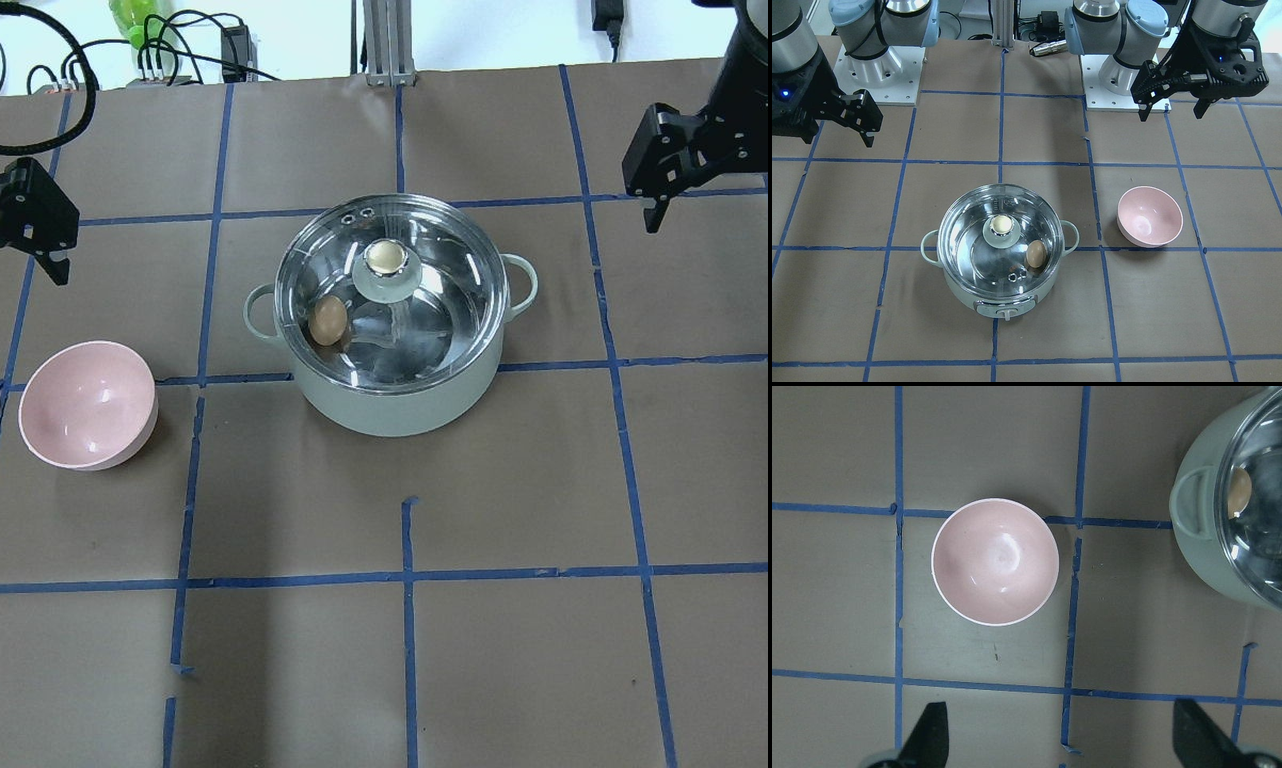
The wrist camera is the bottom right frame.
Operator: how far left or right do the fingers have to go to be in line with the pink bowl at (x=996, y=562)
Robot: The off-center distance of the pink bowl at (x=996, y=562) from the gripper centerline is 5.8 cm left.
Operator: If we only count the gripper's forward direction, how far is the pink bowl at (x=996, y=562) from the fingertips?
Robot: Only counting the approach direction, the pink bowl at (x=996, y=562) is forward of the fingertip plane by 33.1 cm.
